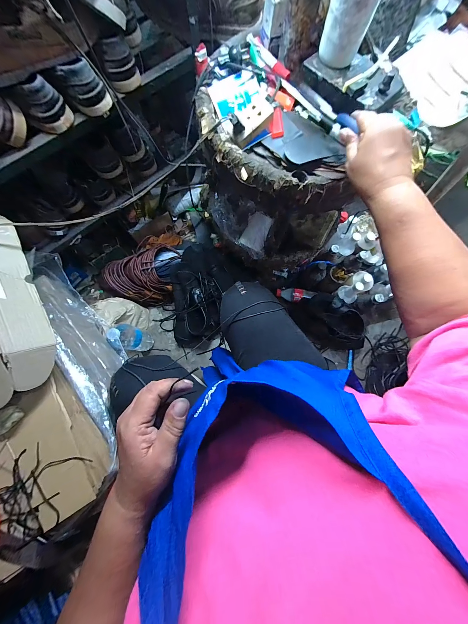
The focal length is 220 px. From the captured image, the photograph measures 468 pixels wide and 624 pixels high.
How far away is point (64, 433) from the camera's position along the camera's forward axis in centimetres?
36.9

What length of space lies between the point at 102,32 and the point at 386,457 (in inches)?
29.92

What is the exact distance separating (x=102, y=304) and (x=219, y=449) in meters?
0.702

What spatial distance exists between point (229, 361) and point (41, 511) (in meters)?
0.396

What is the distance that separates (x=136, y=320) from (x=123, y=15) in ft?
2.333

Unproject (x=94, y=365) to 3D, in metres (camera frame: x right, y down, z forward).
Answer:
(-0.300, 0.115, 0.480)

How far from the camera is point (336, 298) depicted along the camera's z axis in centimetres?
78.0

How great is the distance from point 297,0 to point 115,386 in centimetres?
73.3

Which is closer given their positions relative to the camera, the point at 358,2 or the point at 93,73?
the point at 358,2

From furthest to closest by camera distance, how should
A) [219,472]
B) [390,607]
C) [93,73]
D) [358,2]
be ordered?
1. [93,73]
2. [358,2]
3. [219,472]
4. [390,607]

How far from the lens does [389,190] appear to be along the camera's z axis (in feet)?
0.934

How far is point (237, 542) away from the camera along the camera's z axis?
175mm

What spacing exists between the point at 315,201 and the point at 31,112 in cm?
63.8

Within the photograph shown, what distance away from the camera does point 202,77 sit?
0.405 metres

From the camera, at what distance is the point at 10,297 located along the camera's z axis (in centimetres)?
36.1

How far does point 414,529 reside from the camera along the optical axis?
0.130 metres

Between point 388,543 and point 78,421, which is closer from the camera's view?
point 388,543

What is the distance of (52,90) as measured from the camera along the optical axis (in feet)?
1.332

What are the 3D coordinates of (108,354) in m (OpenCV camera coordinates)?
(-0.331, 0.113, 0.589)

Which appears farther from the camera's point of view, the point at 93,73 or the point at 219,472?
the point at 93,73

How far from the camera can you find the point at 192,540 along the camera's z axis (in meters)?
0.185

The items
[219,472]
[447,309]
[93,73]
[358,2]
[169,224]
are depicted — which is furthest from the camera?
[169,224]

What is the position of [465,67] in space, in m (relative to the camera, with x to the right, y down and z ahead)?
(0.717, -0.756, 0.691)
